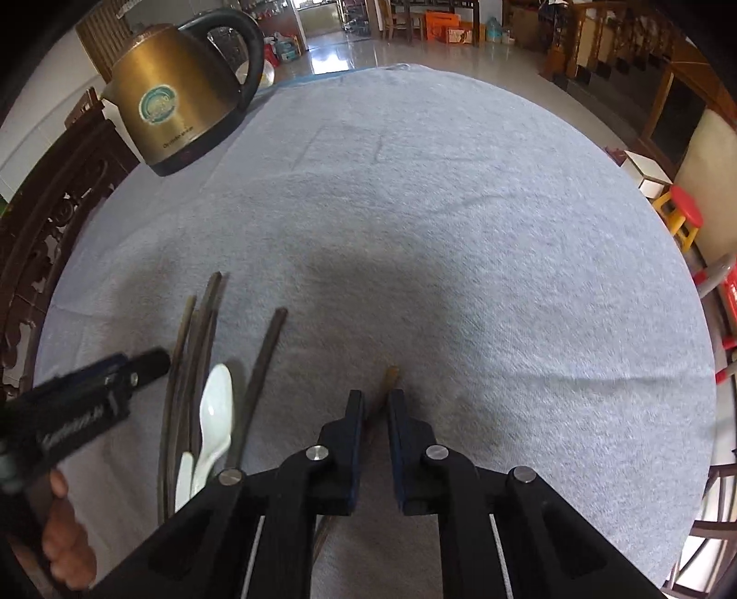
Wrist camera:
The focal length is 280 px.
Say the depth of the surface at (x=486, y=453).
Answer:
0.108 m
Has the surface at (x=233, y=212) got more than 0.09 m of space between it and the camera?
Answer:
yep
please estimate depth for the surface at (x=540, y=334)
Answer:
0.124 m
how far away is the surface at (x=505, y=173) from the camera in this shot
Answer:
0.168 m
Which object lies further away from the lens, the surface at (x=238, y=117) or the surface at (x=457, y=254)?
Answer:
the surface at (x=238, y=117)
How far away from the viewer does the surface at (x=212, y=293) sit?
Answer:
0.159 m
Taking depth into account, what's the distance between the surface at (x=540, y=334) and the surface at (x=233, y=212)?
Answer:
0.222 m
From the surface at (x=238, y=117), how far is the surface at (x=457, y=254)?
Answer:
0.352 m
